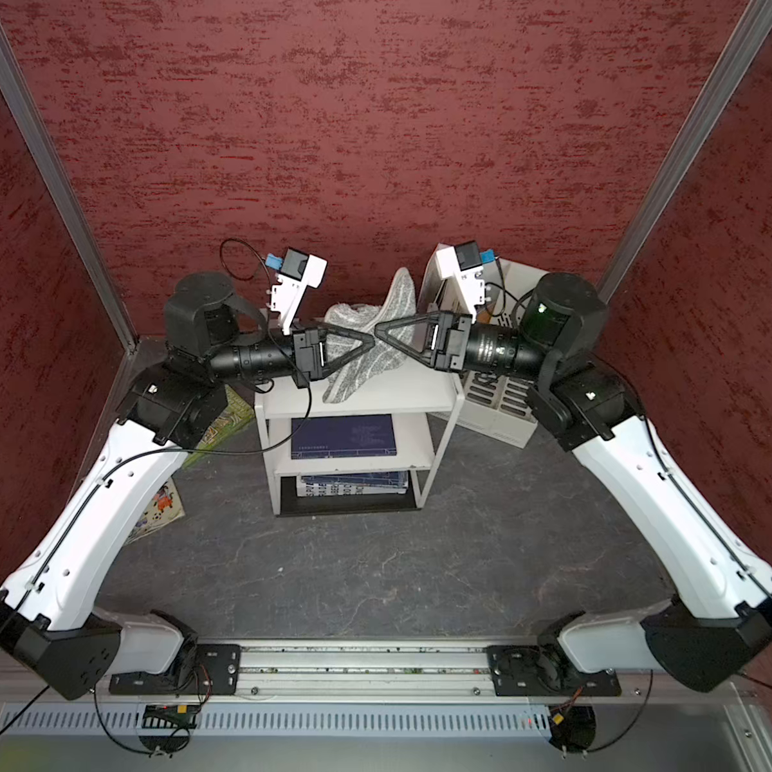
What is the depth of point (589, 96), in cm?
81.7
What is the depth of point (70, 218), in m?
0.97
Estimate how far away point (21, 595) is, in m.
0.39
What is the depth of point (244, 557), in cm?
87.3
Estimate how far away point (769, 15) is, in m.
0.71
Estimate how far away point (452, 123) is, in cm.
84.5
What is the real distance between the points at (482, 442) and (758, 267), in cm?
55.6
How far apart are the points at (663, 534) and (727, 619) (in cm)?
7.6
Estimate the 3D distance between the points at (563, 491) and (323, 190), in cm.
79.2
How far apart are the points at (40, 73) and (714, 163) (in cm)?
118.4
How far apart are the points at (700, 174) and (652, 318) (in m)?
0.28
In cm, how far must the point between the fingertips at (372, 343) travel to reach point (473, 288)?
13.1
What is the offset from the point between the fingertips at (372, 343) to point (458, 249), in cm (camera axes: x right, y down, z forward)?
9.3, -10.1, -3.3
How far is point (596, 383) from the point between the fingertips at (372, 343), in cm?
24.0
